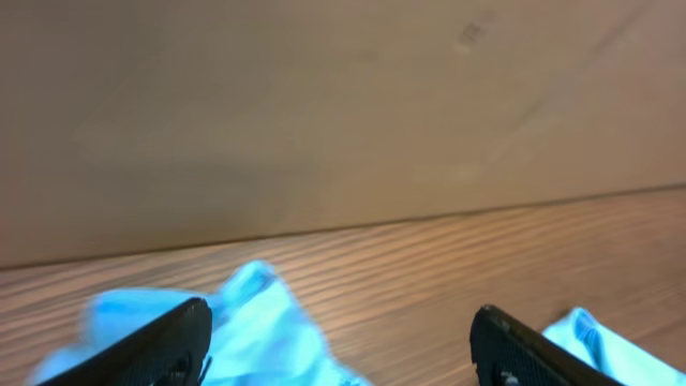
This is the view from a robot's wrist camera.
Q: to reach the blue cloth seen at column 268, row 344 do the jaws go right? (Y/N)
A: N.
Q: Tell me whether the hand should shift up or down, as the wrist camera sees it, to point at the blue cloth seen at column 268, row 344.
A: Down.
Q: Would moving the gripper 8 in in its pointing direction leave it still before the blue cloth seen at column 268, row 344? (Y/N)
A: N.
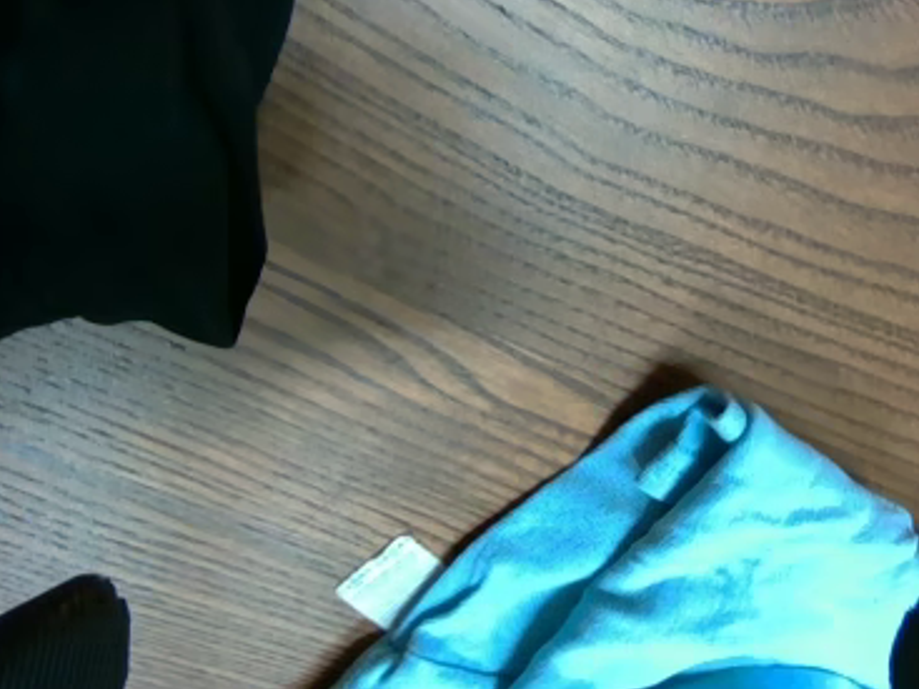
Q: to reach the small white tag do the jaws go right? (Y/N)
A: N.
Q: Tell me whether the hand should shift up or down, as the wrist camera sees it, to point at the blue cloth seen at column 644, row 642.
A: Down.
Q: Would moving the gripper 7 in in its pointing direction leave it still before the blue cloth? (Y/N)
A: N.
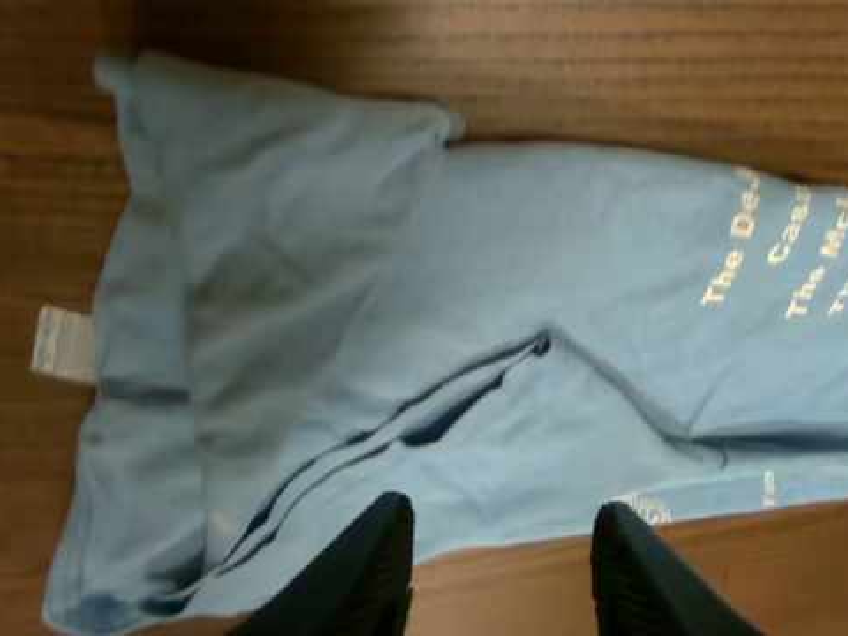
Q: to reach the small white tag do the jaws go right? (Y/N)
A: N.
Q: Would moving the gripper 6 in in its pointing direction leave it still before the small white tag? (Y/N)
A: N.
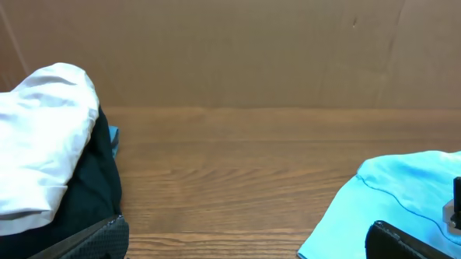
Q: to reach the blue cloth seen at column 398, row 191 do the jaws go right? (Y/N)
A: Y.
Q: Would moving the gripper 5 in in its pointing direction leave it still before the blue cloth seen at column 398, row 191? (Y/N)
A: Y.
